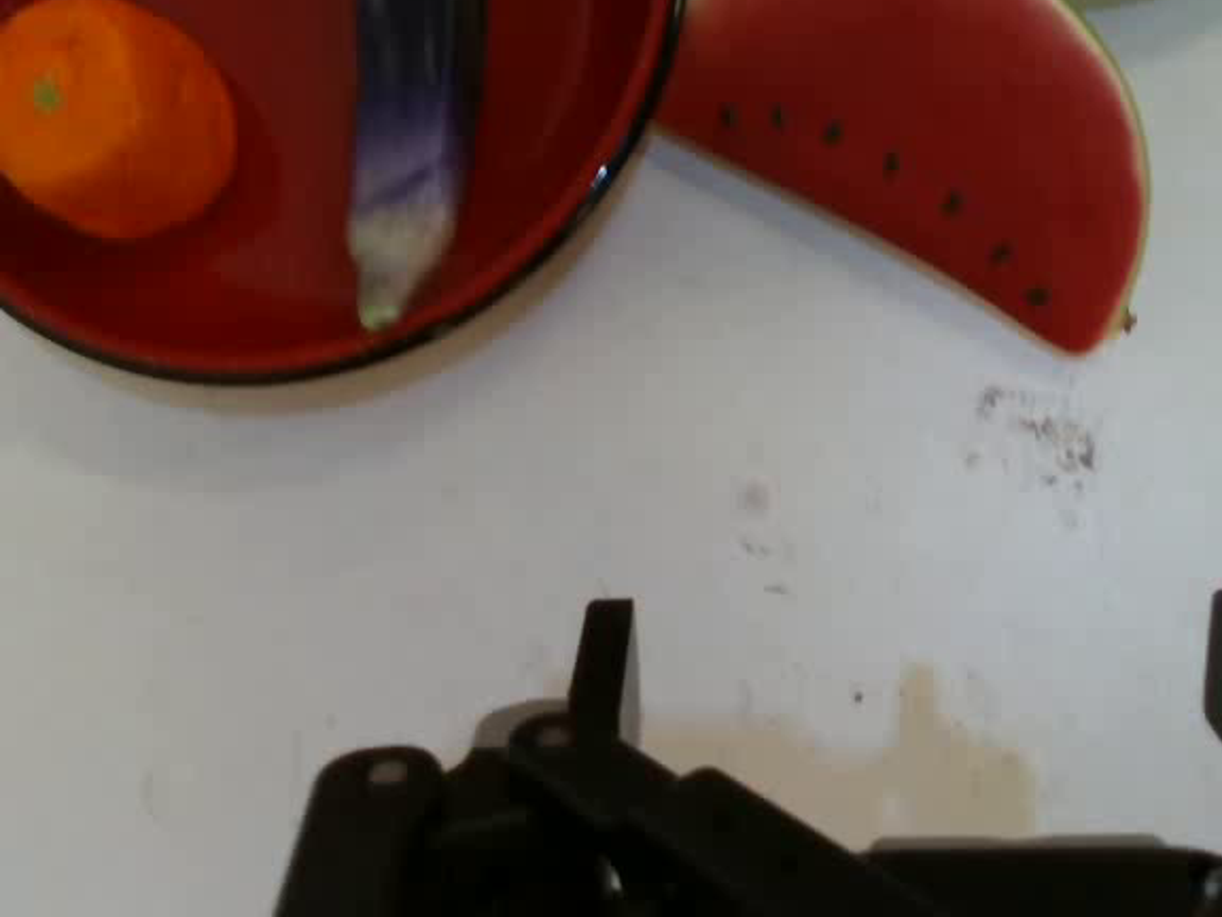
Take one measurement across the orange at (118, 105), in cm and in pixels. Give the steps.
Real size: about 6.7 cm
Opposite edges: (118, 1), (118, 240)
Apparent size = 240 - 1 = 239 px
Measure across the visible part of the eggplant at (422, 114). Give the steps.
Real size: about 3.2 cm
Opposite edges: (356, 113), (475, 115)
Apparent size = sqrt((475 - 356)^2 + (115 - 113)^2) = 119 px
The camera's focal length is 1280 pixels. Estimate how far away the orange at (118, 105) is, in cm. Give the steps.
Depth = focal length * real size / apparent size = 1280 * 6.7 / 239 = 35.9 cm
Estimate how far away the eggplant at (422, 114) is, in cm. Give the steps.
Depth = focal length * real size / apparent size = 1280 * 3.2 / 119 = 34.4 cm
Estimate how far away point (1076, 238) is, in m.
0.329
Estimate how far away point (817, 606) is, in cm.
35.1
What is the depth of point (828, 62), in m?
0.333
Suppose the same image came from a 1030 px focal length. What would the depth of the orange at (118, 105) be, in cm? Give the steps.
Depth = focal length * real size / apparent size = 1030 * 6.7 / 239 = 28.9 cm
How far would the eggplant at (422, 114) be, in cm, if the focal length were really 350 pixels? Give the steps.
Depth = focal length * real size / apparent size = 350 * 3.2 / 119 = 9.4 cm
